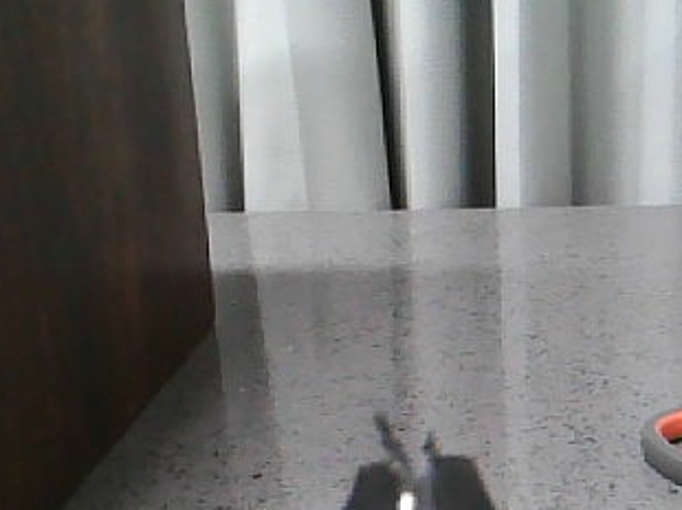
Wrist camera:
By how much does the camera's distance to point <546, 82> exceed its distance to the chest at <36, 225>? 372 mm
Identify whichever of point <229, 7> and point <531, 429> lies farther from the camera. point <229, 7>
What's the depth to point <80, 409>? 398 mm
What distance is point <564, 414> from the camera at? 427 mm
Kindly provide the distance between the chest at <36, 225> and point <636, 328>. 291 mm
